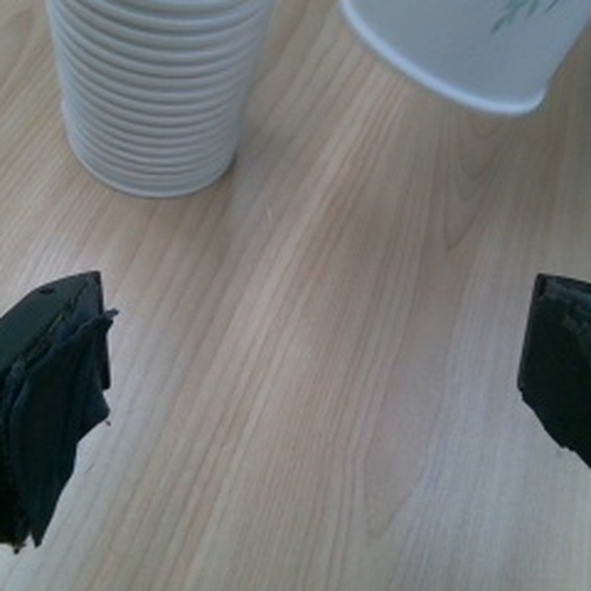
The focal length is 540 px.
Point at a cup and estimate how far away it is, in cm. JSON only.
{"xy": [153, 55], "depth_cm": 15.7}
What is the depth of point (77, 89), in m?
0.182
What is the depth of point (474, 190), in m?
0.259
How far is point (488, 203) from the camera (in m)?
0.257
